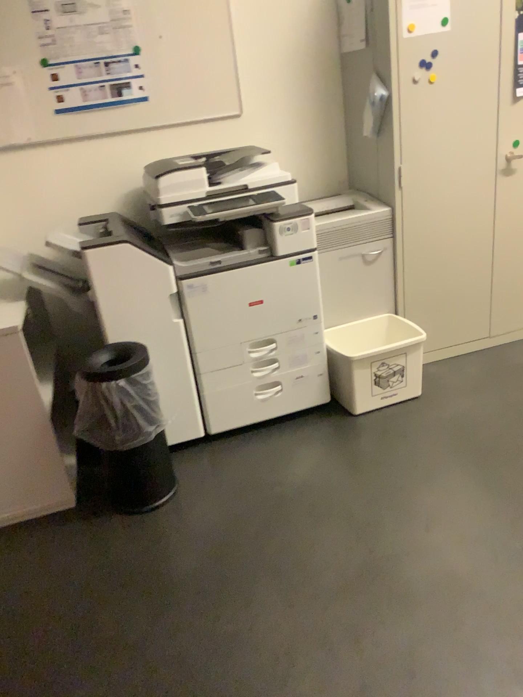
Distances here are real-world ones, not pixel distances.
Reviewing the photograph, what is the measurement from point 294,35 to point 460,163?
96 centimetres

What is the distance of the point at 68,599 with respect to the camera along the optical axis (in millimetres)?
1821

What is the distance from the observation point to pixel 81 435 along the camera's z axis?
203cm

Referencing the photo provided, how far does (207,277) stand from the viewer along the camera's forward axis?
2.23 meters

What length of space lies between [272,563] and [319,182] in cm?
189

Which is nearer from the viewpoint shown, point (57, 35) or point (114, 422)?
point (114, 422)

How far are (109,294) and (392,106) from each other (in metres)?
1.39

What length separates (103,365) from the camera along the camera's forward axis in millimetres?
2057

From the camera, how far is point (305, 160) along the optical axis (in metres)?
2.88

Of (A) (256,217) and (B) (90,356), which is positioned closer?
(B) (90,356)

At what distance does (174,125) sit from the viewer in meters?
2.64

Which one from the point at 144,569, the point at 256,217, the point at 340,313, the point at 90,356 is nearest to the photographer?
the point at 144,569

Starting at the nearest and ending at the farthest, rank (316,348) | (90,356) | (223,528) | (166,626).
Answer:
(166,626)
(223,528)
(90,356)
(316,348)

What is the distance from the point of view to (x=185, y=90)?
260 centimetres

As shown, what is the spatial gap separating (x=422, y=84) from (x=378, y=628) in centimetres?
206

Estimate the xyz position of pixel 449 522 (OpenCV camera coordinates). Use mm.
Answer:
(626, 602, 1904)

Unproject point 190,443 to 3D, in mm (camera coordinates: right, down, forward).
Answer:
(-302, 446, 2496)

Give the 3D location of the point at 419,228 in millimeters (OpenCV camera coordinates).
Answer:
(731, -515, 2643)

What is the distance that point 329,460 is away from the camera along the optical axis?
231 cm

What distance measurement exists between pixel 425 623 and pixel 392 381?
1.17 metres

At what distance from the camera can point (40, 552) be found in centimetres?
204

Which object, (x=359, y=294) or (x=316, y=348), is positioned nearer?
(x=316, y=348)

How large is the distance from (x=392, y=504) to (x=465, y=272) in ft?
4.27
